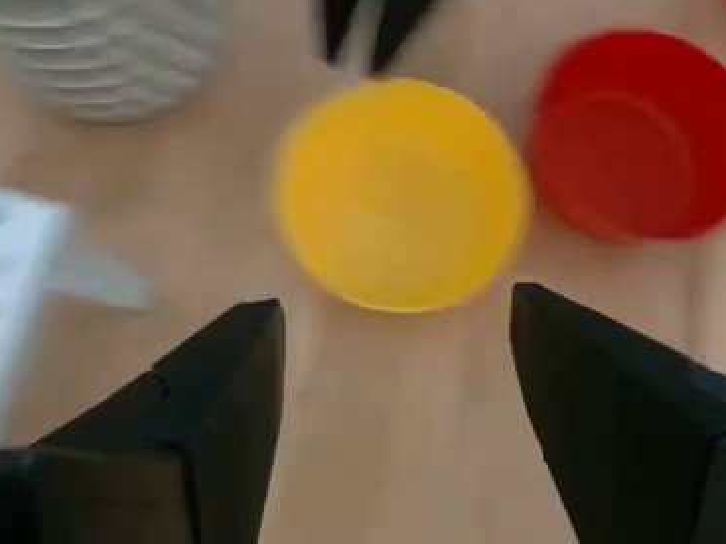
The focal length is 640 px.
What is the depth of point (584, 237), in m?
0.345
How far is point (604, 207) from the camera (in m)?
0.350
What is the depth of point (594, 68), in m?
0.358
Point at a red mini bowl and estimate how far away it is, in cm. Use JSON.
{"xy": [646, 131], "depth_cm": 36.6}
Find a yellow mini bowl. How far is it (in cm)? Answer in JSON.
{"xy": [399, 170], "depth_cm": 31.4}
